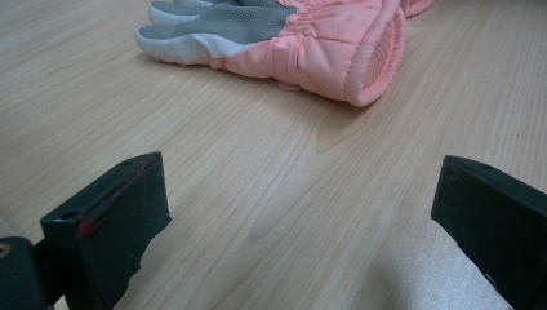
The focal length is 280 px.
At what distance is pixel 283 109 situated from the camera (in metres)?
0.17

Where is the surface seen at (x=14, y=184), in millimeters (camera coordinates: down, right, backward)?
(16, -140, -150)

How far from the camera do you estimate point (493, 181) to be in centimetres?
7.0

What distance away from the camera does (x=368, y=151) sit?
14.7 cm

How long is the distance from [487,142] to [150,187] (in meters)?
0.16

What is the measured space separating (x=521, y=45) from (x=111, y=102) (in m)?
0.29

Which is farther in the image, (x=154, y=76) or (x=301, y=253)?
(x=154, y=76)

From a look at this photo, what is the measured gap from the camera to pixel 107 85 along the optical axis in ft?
0.68

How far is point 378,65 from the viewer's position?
16.3 centimetres

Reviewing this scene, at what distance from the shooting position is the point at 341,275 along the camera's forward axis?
4.24 inches

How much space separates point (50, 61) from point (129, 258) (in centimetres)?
25.1

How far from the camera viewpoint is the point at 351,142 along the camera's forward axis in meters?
0.15

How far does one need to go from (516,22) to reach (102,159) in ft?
1.04

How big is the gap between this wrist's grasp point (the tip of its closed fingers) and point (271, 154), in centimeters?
4.1

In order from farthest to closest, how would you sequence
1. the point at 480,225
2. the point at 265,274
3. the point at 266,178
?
the point at 266,178, the point at 265,274, the point at 480,225

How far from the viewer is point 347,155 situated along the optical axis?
0.481 ft

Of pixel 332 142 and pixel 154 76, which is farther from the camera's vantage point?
pixel 154 76

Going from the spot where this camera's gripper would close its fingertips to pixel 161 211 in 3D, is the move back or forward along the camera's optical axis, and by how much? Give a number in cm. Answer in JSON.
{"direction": "back", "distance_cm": 2.8}

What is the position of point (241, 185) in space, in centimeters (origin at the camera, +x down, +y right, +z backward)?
(1.5, -1.5, -13.9)

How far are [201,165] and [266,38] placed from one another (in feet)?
0.29

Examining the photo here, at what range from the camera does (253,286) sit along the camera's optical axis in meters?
0.11

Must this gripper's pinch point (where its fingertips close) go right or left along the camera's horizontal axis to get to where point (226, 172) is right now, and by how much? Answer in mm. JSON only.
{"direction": "left", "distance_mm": 34}

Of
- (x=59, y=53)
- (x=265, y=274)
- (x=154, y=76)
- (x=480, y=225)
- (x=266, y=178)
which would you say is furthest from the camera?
(x=59, y=53)

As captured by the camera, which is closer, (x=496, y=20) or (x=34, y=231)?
(x=34, y=231)

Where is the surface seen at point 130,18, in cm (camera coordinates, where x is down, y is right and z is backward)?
(-13.8, -14.3, -28.2)

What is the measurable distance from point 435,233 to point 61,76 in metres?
0.27

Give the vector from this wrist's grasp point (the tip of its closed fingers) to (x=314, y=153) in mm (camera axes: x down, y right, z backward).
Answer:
(-7, 12, -37)
